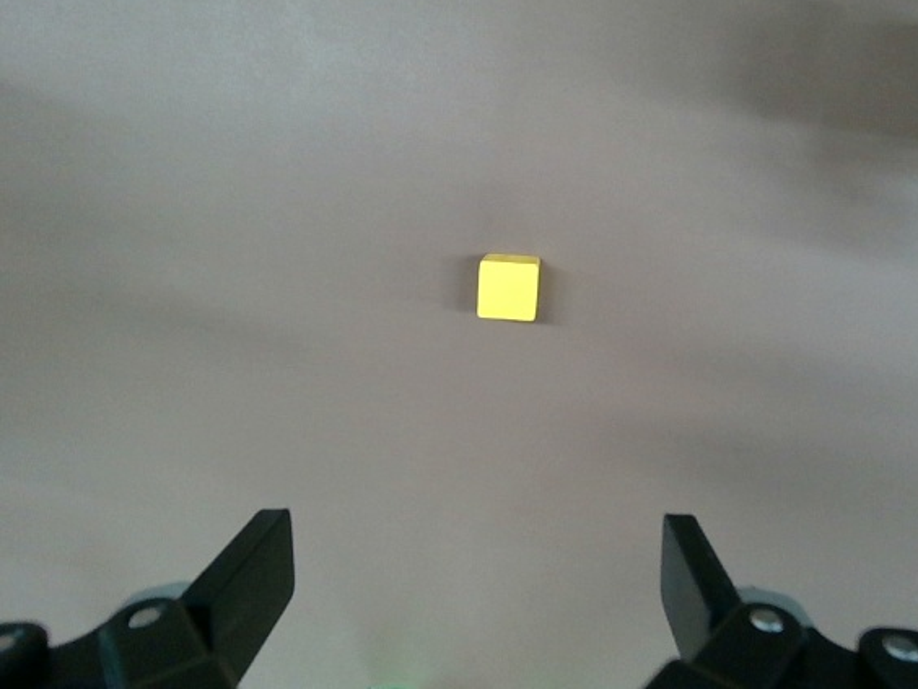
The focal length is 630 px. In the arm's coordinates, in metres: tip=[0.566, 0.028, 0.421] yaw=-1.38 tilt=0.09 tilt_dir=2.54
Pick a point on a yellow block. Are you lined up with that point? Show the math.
Yellow block: pixel (508, 277)
Where the gripper would land: (534, 293)
Error right in the image ~ -0.022 m
Error up in the image ~ 0.013 m
Image right, in the arm's axes = (cos(yaw), sin(yaw)) = (cos(-1.38), sin(-1.38)) = (0.190, -0.982)
Image up, in the arm's axes = (-sin(yaw), cos(yaw)) = (0.982, 0.190)
Move = error right * image right + error up * image up = -0.022 * (0.190, -0.982) + 0.013 * (0.982, 0.190) = (0.009, 0.024) m
New position = tip + move = (0.566, 0.028) + (0.009, 0.024) = (0.575, 0.052) m
Distance to move = sqrt(0.009**2 + 0.024**2) = 0.026 m
Lined up (within 0.02 m)? 0.026 >= 0.02, so no
